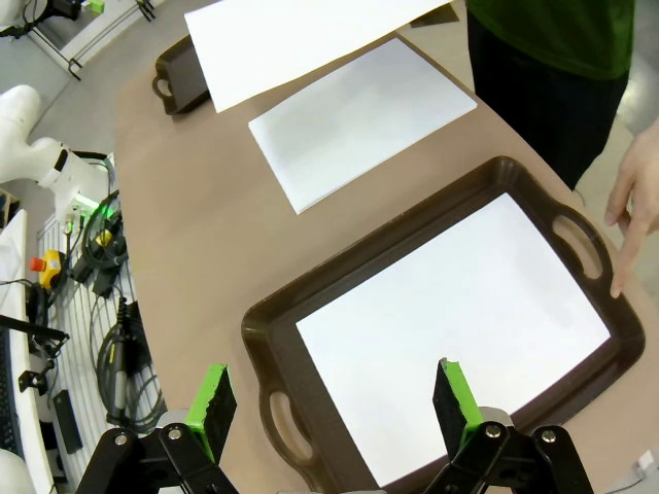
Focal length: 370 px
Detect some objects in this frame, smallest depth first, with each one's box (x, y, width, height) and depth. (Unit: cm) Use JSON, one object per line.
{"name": "white paper sheet", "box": [298, 195, 311, 292], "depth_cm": 37.3}
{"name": "brown serving tray", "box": [242, 157, 403, 337], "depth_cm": 41.9}
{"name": "white paper sheet", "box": [249, 39, 228, 175], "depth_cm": 52.0}
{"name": "brown serving tray", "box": [152, 35, 58, 80], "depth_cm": 74.2}
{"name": "red emergency stop button", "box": [30, 257, 16, 15], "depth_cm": 75.6}

